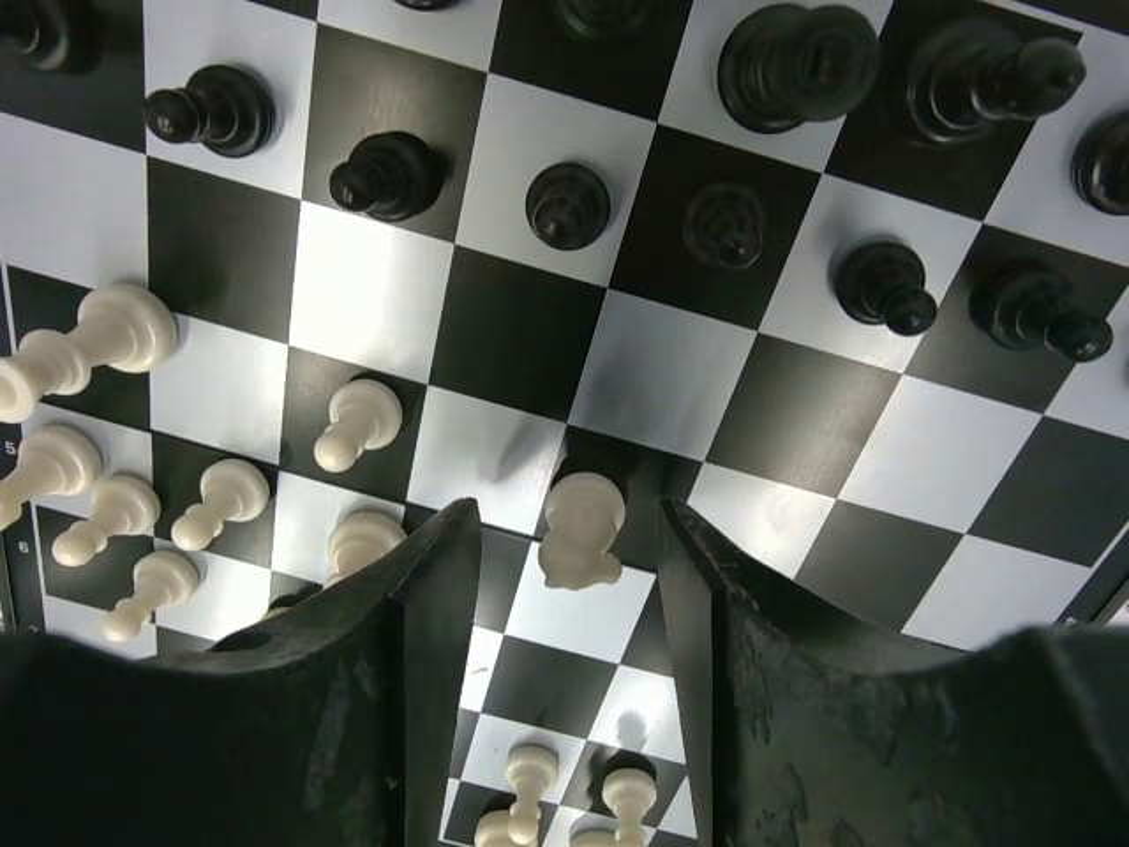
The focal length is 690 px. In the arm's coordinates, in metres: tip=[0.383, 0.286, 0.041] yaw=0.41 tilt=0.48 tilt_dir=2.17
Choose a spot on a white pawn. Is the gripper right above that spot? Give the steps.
White pawn: pixel (366, 413)
Going straight down, the gripper lands at: (563, 520)
Gap right in the image ≈ -0.042 m
Gap up in the image ≈ 0.024 m
Image right, in the arm's axes = (cos(yaw), sin(yaw)) = (cos(0.41), sin(0.41)) = (0.917, 0.399)
Image up, in the arm's axes = (-sin(yaw), cos(yaw)) = (-0.399, 0.917)
Move = gap right * image right + gap up * image up = -0.042 * (0.917, 0.399) + 0.024 * (-0.399, 0.917) = (-0.048, 0.005) m
Goal = tip + move = (0.383, 0.286) + (-0.048, 0.005) = (0.335, 0.291) m
Length of the move = sqrt((-0.048)^2 + 0.005^2) = 0.048 m
Lined up (within 0.02 m)? 0.048 >= 0.02, so no
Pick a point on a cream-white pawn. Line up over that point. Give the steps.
Cream-white pawn: pixel (233, 486)
Going straight down, the gripper lands at: (563, 520)
Gap right in the image ≈ -0.079 m
Gap up in the image ≈ 0.003 m
Image right, in the arm's axes = (cos(yaw), sin(yaw)) = (cos(0.41), sin(0.41)) = (0.917, 0.399)
Image up, in the arm's axes = (-sin(yaw), cos(yaw)) = (-0.399, 0.917)
Move = gap right * image right + gap up * image up = -0.079 * (0.917, 0.399) + 0.003 * (-0.399, 0.917) = (-0.074, -0.029) m
Goal = tip + move = (0.383, 0.286) + (-0.074, -0.029) = (0.309, 0.257) m
Length of the move = sqrt((-0.074)^2 + (-0.029)^2) = 0.079 m
Lined up before the move (within 0.02 m)? 0.079 >= 0.02, so no
